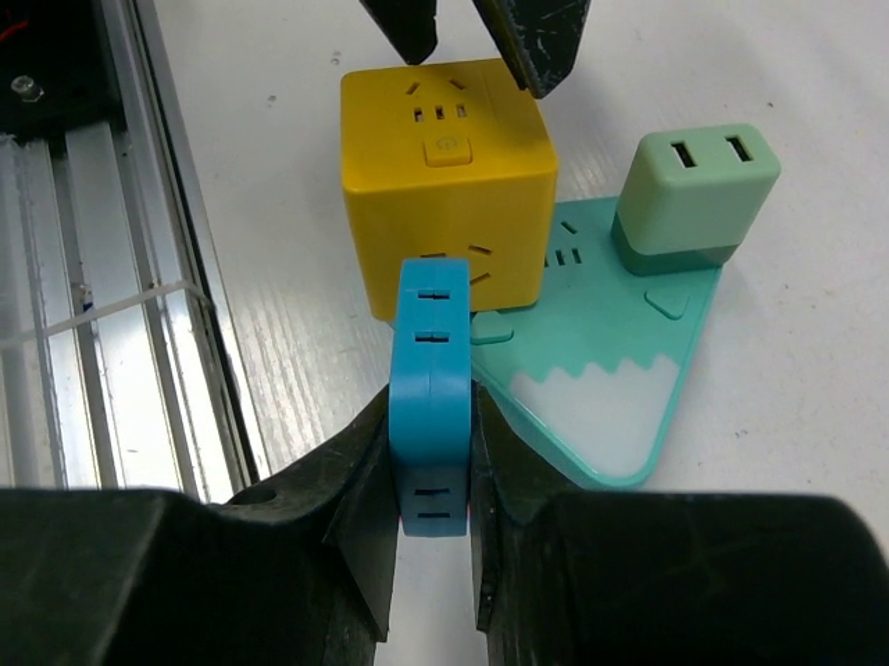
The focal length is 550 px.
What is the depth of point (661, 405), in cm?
17.4
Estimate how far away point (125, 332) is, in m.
0.230
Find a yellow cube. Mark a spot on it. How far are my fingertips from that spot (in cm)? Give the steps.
Where the fingertips would meet: pixel (436, 398), depth ~ 14.9 cm
Yellow cube: pixel (452, 163), depth ~ 14.7 cm
Ahead = object depth - fingertip depth = 14.7 - 14.9 = -0.2 cm
Right of the fingertips ~ 0.4 cm
Down from the fingertips ~ -6.4 cm
Straight-line distance = sqrt(ahead**2 + right**2 + down**2) = sqrt((-0.2)**2 + 0.4**2 + (-6.4)**2) = 6.4 cm
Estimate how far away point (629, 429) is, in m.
0.170
